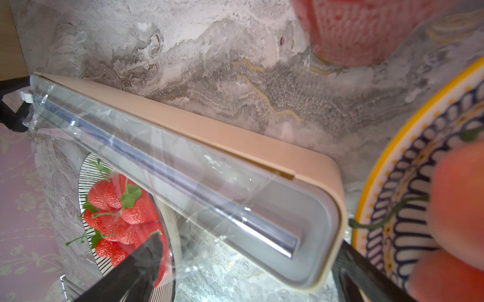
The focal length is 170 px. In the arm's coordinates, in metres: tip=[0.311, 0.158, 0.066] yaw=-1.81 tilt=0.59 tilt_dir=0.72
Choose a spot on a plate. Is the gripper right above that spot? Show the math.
Plate: pixel (431, 135)
Spot straight below the gripper: (275, 204)
Offset right in the image ≈ 0.078 m
Offset up in the image ≈ 0.058 m
Image right, in the arm's axes = (cos(yaw), sin(yaw)) = (cos(-1.81), sin(-1.81)) = (-0.237, -0.972)
Image up, in the arm's axes = (-sin(yaw), cos(yaw)) = (0.972, -0.237)
Move = offset right × image right + offset up × image up = 0.078 × (-0.237, -0.972) + 0.058 × (0.972, -0.237) = (0.038, -0.090) m
Goal = tip + move = (0.311, 0.158) + (0.038, -0.090) = (0.349, 0.068) m
Length of the move = √(0.038² + (-0.090)²) = 0.098 m
Lined up (within 0.02 m)? 0.098 ≥ 0.02, so no
